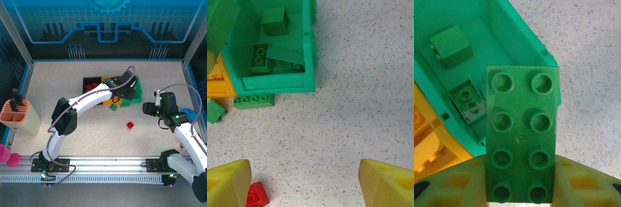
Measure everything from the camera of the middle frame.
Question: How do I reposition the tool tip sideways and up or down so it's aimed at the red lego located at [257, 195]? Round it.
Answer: 6 cm left; 13 cm down

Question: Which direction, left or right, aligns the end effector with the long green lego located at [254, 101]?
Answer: left

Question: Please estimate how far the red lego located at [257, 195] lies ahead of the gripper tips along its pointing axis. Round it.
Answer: approx. 8 cm

